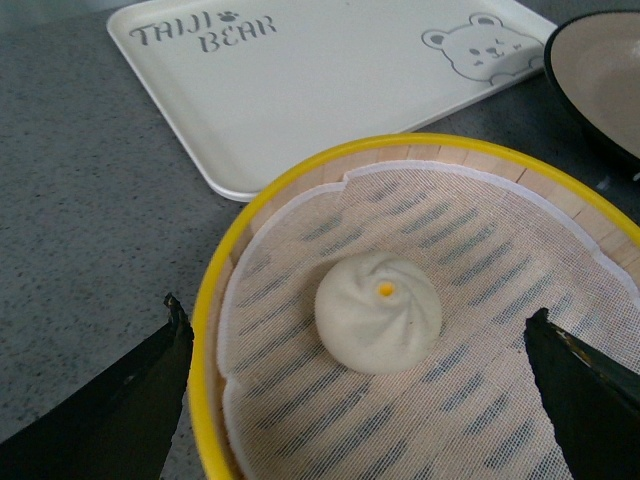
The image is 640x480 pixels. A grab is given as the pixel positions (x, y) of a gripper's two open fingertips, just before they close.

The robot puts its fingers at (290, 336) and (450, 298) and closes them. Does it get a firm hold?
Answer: Yes

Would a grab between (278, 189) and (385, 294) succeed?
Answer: No

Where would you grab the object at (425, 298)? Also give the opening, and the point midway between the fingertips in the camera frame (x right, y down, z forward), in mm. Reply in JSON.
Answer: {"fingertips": [[301, 273], [450, 364]], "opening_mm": 80, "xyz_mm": [25, 33, 187]}

